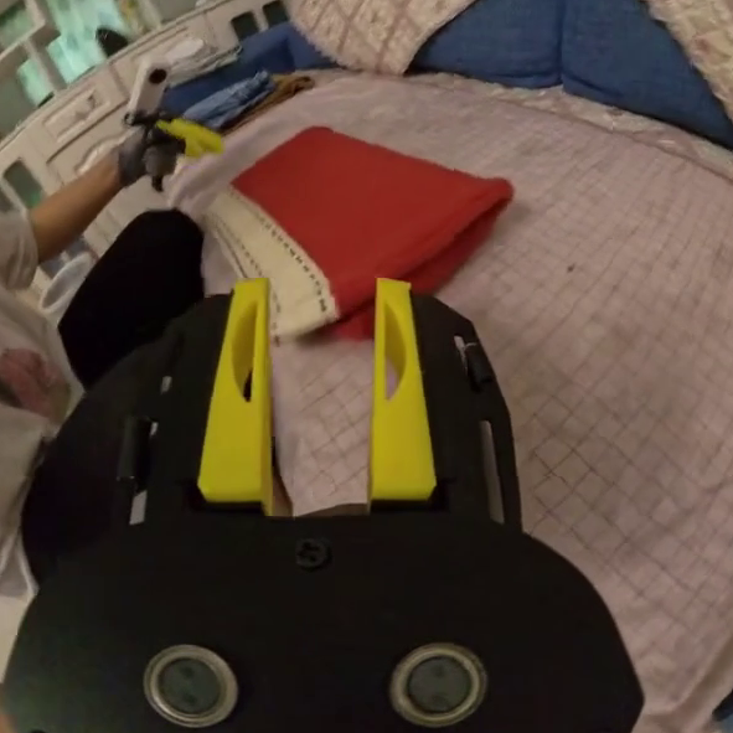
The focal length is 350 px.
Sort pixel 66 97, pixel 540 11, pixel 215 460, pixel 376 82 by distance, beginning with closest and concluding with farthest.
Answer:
pixel 215 460, pixel 540 11, pixel 376 82, pixel 66 97

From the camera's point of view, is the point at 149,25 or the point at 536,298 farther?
the point at 149,25

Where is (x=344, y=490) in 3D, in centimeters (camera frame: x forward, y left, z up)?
(27.3, 1.6, -9.9)

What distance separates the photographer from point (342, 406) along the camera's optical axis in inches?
12.19

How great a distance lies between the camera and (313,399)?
12.58 inches

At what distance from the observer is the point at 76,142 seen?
1.100 meters

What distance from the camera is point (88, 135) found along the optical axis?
3.673ft

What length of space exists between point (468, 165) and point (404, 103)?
326mm

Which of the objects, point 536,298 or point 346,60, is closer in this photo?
point 536,298

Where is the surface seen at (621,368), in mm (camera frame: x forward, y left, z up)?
(244, -208, -13)

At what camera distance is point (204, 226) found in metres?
0.566

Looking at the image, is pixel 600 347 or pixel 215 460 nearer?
pixel 215 460

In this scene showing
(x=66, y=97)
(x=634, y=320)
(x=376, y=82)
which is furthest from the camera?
(x=66, y=97)

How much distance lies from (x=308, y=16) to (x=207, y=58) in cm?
46.8

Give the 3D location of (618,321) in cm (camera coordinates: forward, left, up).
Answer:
(26.3, -22.3, 2.7)

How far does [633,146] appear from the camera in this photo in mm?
350

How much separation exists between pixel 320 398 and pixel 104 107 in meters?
1.925

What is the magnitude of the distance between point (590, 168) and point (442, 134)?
25.7cm

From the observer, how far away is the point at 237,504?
6.4cm

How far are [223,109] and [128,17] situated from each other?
49.52 inches

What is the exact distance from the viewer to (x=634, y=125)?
1.224 feet

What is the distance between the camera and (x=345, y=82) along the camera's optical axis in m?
0.791

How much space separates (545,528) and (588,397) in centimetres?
10.4
